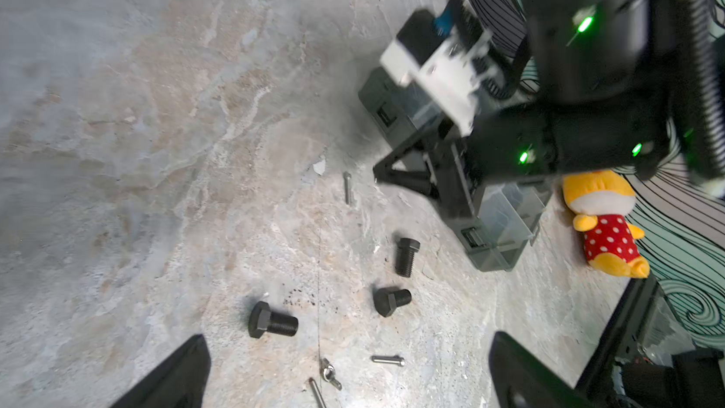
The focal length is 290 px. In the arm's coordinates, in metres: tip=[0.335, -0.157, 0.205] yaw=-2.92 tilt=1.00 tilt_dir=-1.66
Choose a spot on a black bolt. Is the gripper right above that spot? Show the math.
Black bolt: pixel (265, 320)
Spot straight below the gripper: (259, 335)
Error right in the image ≈ 0.003 m
Error up in the image ≈ 0.011 m
Image right, in the arm's axes = (cos(yaw), sin(yaw)) = (cos(-2.92), sin(-2.92)) = (-0.976, -0.220)
Image up, in the arm's axes = (-sin(yaw), cos(yaw)) = (0.220, -0.976)
Move = error right * image right + error up * image up = 0.003 * (-0.976, -0.220) + 0.011 * (0.220, -0.976) = (-0.001, -0.011) m
Goal = tip + move = (0.335, -0.157) + (-0.001, -0.011) = (0.334, -0.168) m
Distance to move = sqrt((-0.001)^2 + (-0.011)^2) = 0.011 m
Lined up (within 0.02 m)? 0.011 < 0.02, so yes
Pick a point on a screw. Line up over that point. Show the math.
Screw: pixel (389, 298)
Spot straight below the gripper: (259, 335)
Error right in the image ≈ 0.126 m
Error up in the image ≈ 0.030 m
Image right, in the arm's axes = (cos(yaw), sin(yaw)) = (cos(-2.92), sin(-2.92)) = (-0.976, -0.220)
Image up, in the arm's axes = (-sin(yaw), cos(yaw)) = (0.220, -0.976)
Move = error right * image right + error up * image up = 0.126 * (-0.976, -0.220) + 0.030 * (0.220, -0.976) = (-0.116, -0.057) m
Goal = tip + move = (0.335, -0.157) + (-0.116, -0.057) = (0.219, -0.214) m
Distance to move = sqrt((-0.116)^2 + (-0.057)^2) = 0.129 m
Lined up before the move (within 0.02 m)? 0.129 >= 0.02, so no
